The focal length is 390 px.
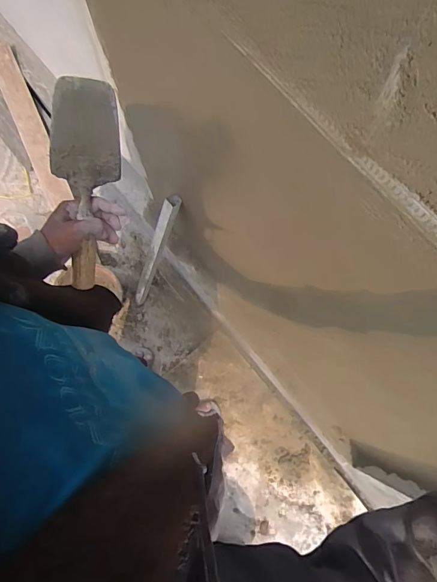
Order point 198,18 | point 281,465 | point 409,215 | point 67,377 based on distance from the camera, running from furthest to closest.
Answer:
point 281,465 > point 198,18 > point 409,215 > point 67,377

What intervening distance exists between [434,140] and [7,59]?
1602mm

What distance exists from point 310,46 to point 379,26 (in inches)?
2.84

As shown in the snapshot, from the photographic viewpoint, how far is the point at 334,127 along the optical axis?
349 mm

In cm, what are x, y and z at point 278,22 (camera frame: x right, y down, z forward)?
(5.1, -22.7, 33.0)

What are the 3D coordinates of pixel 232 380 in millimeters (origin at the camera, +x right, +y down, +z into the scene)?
(46, 302, 1324)

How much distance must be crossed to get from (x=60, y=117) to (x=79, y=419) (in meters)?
0.408

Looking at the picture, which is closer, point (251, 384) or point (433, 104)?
point (433, 104)

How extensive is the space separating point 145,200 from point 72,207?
754 millimetres

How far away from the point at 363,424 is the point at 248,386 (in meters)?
0.383

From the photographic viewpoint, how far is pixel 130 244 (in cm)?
150.3

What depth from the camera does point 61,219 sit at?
52.2 cm

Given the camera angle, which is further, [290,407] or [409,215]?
[290,407]

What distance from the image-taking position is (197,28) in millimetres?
429

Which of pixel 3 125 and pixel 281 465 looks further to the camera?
pixel 3 125

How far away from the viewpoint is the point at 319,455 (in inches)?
48.60

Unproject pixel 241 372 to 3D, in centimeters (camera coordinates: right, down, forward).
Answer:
(7.8, 27.4, 131.8)

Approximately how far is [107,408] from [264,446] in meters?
1.057

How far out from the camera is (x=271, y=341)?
115.9 cm

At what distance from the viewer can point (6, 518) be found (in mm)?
192

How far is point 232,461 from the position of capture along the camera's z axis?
1276mm

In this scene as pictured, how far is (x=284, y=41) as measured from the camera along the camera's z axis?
13.29 inches

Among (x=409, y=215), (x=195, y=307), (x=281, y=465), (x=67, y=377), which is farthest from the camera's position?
(x=195, y=307)
